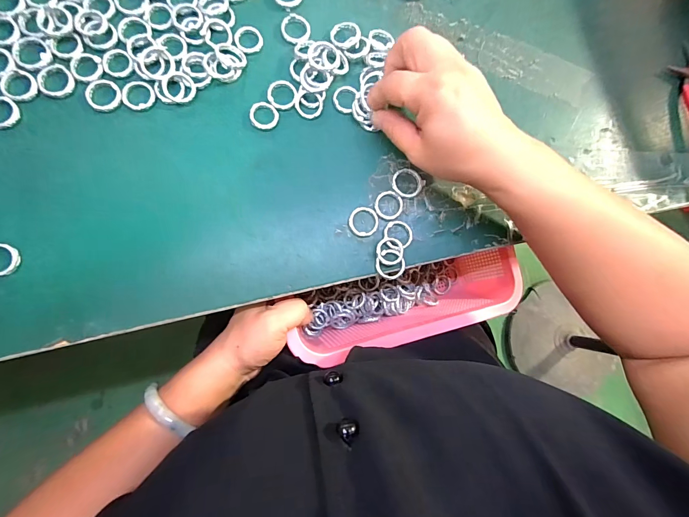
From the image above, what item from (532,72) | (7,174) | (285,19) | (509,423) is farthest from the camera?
(532,72)

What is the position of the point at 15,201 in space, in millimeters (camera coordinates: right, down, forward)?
(-240, -42, 240)

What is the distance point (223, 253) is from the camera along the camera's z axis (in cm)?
26.1

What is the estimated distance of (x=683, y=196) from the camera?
1.053 feet

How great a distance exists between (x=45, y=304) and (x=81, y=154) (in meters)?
0.113

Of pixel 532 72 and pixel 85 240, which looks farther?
pixel 532 72

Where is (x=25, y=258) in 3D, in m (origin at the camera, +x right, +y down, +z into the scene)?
(-0.230, 0.000, 0.237)

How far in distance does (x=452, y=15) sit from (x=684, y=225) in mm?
1450

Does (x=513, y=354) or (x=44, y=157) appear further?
(x=513, y=354)

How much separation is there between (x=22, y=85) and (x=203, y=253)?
18.5cm

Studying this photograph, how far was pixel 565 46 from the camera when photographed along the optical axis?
0.322 m

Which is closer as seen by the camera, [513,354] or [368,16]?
[368,16]

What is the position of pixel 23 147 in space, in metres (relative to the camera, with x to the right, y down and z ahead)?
(-0.239, -0.083, 0.245)

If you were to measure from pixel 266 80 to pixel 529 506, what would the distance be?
0.320 m

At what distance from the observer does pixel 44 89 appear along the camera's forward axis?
0.252 metres

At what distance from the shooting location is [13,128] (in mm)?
247

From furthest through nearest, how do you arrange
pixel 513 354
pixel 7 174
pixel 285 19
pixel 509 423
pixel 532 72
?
pixel 513 354 > pixel 532 72 > pixel 285 19 > pixel 7 174 > pixel 509 423

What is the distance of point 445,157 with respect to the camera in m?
0.224

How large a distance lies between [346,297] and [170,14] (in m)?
0.294

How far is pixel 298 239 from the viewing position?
0.268m

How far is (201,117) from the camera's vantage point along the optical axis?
0.874 feet

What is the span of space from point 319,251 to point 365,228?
0.143 feet

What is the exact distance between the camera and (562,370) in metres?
1.007
